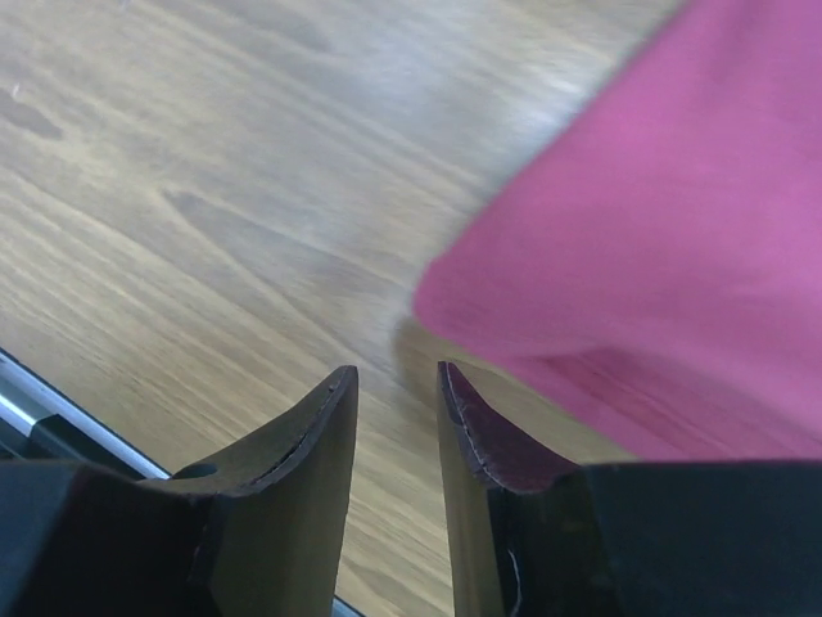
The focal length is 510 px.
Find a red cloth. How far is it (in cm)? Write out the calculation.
Pixel: (640, 275)
Endpoints: (619, 76), (619, 441)
Span in pixels = 441 - 76 = 365 px
True span: about 11.1 cm
Distance = focal length * true span / span in pixels = 510 * 11.1 / 365 = 15.5 cm
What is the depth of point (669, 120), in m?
0.14
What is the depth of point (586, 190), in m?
0.15
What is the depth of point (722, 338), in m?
0.15
